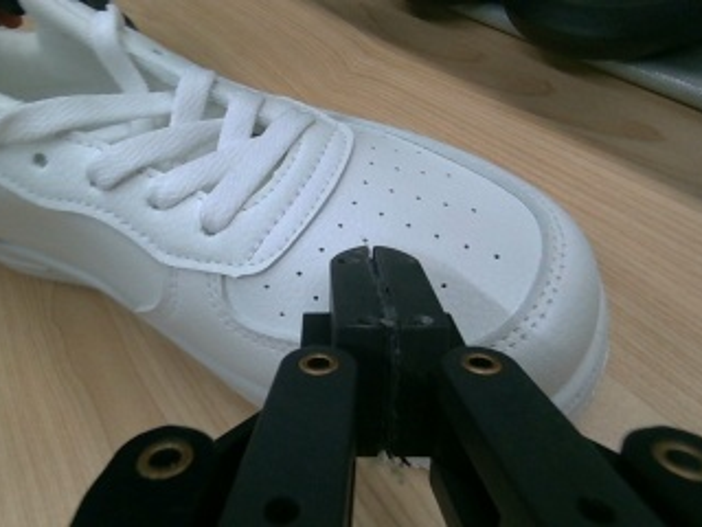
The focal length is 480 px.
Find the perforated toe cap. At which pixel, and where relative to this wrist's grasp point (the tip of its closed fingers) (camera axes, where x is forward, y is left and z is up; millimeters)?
(417, 203), offset (19, -14, 23)

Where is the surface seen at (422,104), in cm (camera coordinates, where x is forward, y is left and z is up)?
(23.1, -3.4, 7.7)

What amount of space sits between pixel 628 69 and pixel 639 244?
8.6 centimetres

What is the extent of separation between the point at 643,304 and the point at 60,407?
21.1 cm

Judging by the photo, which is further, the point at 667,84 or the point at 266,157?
the point at 667,84

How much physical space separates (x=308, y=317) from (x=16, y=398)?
0.529ft

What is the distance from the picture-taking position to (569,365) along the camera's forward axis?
0.11m

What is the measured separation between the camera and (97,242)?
0.14m

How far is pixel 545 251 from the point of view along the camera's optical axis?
0.378 ft

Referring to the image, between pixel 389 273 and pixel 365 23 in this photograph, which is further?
pixel 365 23

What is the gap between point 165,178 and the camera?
13.0 centimetres

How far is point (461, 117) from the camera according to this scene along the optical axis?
0.22 m

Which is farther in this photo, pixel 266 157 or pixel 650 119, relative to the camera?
pixel 650 119

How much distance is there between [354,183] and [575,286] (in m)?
0.06

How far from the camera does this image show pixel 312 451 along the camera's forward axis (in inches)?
2.16

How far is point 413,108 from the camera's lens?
0.23 meters

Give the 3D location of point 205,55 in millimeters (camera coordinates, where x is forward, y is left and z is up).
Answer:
(299, 93, 132)

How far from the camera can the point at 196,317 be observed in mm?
129
